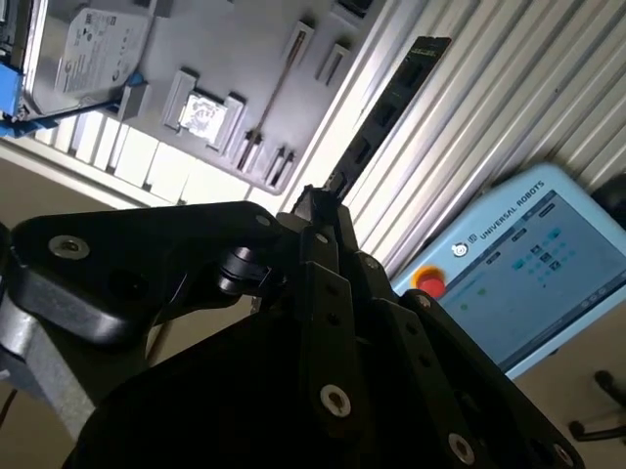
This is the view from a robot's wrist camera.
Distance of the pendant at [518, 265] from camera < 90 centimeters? yep
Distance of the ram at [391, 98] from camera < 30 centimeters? yep
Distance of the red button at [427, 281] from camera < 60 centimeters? yep
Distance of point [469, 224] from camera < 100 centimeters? yep
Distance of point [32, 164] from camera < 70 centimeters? yep
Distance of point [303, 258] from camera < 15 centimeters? yep
